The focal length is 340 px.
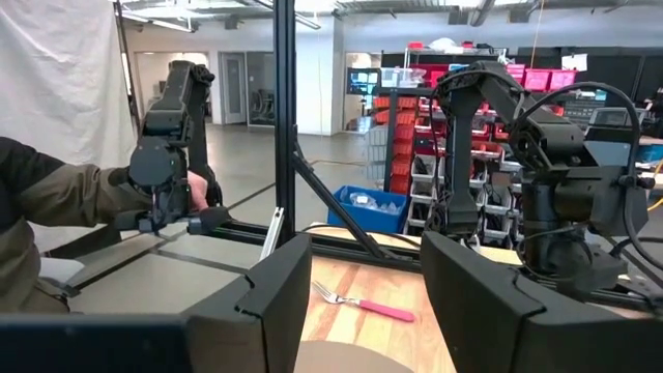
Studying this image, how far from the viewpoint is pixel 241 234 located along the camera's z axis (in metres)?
0.877

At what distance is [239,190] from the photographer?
3.971 m

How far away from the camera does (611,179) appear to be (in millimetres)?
356

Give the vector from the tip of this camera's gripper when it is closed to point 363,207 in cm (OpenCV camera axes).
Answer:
(22.5, 12.6, 248.7)

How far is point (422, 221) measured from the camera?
98.24 inches

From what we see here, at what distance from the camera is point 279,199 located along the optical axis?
78.6cm

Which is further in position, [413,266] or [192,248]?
[192,248]

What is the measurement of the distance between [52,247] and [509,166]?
310.6 centimetres

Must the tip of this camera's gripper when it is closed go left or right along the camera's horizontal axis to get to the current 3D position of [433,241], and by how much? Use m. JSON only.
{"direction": "right", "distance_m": 0.019}

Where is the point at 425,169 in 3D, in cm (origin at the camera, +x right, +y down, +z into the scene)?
(70.5, -14.9, 254.8)

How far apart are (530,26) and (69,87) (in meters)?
5.332

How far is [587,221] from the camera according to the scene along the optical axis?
1.188 ft

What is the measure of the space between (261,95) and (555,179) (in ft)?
18.492

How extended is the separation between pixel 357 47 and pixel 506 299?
19.200 ft

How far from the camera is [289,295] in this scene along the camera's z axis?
2.93 inches

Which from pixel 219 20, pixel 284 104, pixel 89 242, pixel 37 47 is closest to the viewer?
pixel 284 104

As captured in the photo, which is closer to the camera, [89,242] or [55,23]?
[55,23]

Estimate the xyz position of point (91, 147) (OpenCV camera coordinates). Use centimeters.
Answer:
(-168.7, -29.0, 232.2)

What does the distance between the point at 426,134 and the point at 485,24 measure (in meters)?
3.428

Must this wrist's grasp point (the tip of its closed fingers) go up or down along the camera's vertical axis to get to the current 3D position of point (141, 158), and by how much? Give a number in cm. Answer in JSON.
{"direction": "up", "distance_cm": 6.0}

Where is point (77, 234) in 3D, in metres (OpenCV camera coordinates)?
(-1.839, 0.329, 2.386)

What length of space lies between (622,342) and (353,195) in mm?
2830

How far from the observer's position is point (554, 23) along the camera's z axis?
4.451 m

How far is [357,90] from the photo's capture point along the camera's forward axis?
5.512m

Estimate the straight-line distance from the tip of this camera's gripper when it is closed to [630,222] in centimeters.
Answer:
37.9

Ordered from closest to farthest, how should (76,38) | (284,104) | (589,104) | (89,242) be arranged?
(284,104) → (76,38) → (89,242) → (589,104)
